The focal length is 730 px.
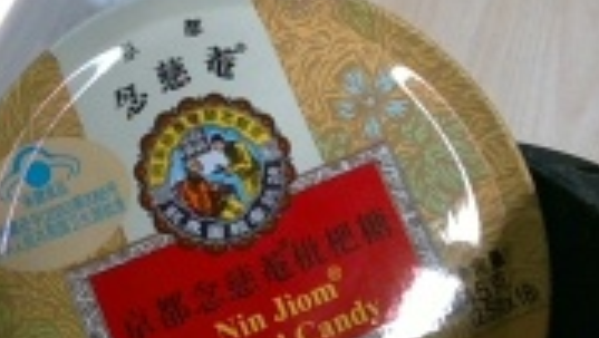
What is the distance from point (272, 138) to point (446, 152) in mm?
20

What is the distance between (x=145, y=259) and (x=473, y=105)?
0.041m

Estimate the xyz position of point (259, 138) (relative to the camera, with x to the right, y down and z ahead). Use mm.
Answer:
(-5, -3, 80)

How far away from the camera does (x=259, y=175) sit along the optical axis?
80 millimetres

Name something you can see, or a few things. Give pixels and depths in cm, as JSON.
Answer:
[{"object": "tin", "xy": [242, 269], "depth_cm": 7.8}]

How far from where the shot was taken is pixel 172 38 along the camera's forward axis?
0.262 feet

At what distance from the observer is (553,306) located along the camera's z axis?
0.093 m

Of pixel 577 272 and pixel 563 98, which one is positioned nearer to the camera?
pixel 577 272

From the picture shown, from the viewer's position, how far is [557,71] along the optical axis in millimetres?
258

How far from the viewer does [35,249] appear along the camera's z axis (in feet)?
0.244

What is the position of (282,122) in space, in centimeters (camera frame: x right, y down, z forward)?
(-0.2, -0.5, 8.1)

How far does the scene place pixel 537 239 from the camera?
8.8 centimetres

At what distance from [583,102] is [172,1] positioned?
0.205m

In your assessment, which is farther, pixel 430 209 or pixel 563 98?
pixel 563 98

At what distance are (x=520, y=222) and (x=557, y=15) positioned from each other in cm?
19.5

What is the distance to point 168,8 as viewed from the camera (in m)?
0.080

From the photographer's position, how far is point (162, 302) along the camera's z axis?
0.076 meters

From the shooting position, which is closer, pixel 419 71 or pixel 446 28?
pixel 419 71
